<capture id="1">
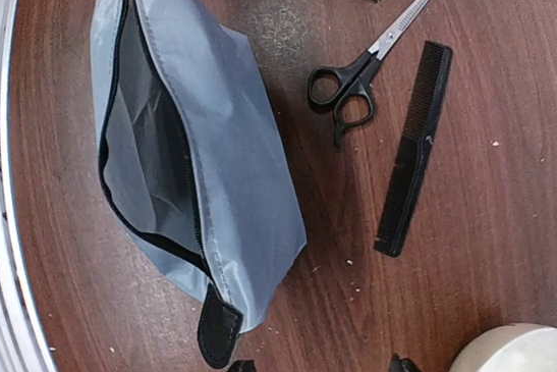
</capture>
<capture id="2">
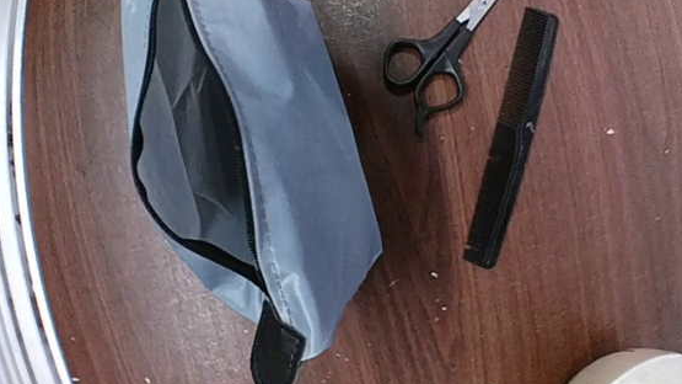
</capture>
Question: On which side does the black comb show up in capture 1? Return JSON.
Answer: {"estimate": "right"}

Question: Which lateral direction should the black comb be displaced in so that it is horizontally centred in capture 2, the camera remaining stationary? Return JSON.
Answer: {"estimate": "left"}

